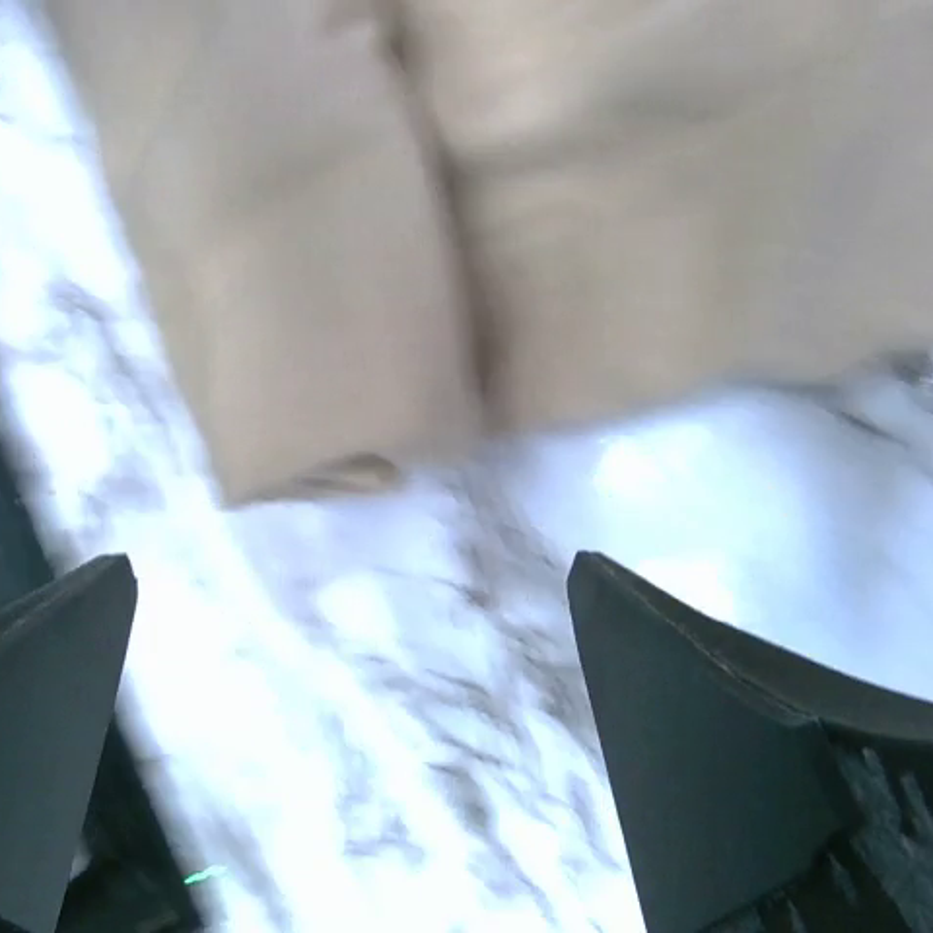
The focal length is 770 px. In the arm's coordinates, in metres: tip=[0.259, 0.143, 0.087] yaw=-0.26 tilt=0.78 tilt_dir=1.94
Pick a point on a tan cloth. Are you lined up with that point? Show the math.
Tan cloth: at (597, 208)
Where the gripper would land if lowered vertically: (494, 478)
Error right in the picture ≈ 0.025 m
Error up in the picture ≈ 0.071 m
Picture right, in the arm's axes = (cos(yaw), sin(yaw)) = (cos(-0.26), sin(-0.26)) = (0.966, -0.257)
Picture up, in the arm's axes = (-sin(yaw), cos(yaw)) = (0.257, 0.966)
Move = error right × picture right + error up × picture up = 0.025 × (0.966, -0.257) + 0.071 × (0.257, 0.966) = (0.042, 0.062) m
Target = tip + move = (0.259, 0.143) + (0.042, 0.062) = (0.301, 0.205) m
Distance to move = √(0.042² + 0.062²) = 0.075 m
Lined up (within 0.02 m)? 0.075 ≥ 0.02, so no
